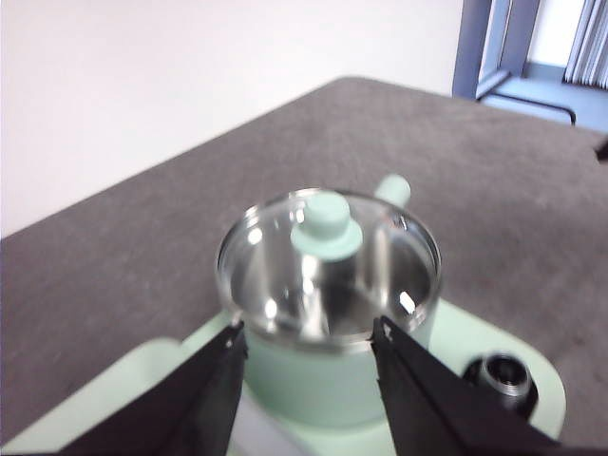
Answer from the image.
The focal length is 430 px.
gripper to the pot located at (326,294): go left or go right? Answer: That's right.
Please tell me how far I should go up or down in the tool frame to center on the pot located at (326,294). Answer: Move 9.7 centimeters down.
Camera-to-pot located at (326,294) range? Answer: That's 34.1 centimeters.
